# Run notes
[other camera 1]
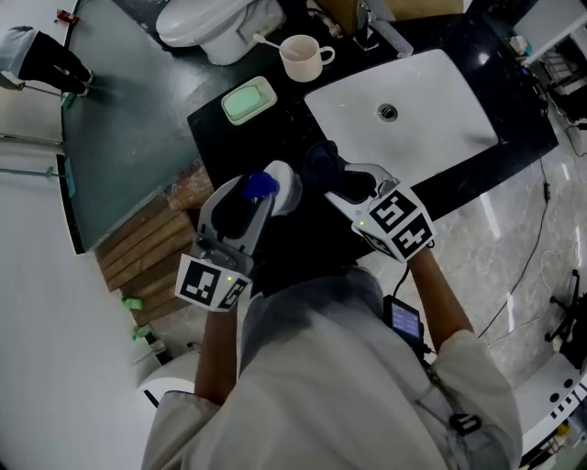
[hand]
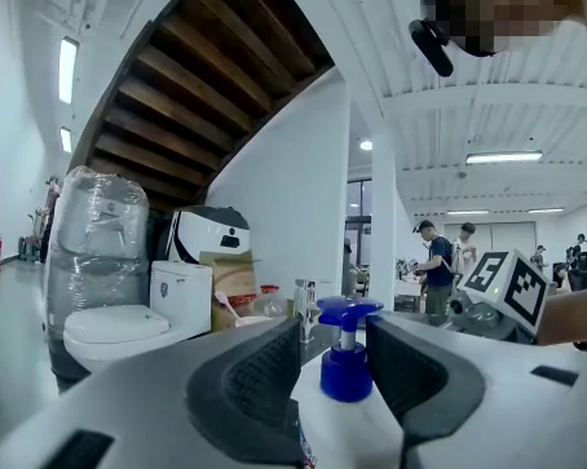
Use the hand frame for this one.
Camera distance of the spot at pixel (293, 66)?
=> Around 1.40 meters.
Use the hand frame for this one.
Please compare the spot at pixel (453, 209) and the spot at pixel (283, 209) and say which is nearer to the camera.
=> Closer: the spot at pixel (283, 209)
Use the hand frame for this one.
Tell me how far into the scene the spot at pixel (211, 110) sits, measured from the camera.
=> The spot at pixel (211, 110) sits about 1.55 meters away.
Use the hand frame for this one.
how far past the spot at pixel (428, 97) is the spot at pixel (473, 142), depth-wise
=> It's 0.50 meters deeper.
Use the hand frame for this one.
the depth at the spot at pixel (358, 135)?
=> 2.88 meters from the camera.
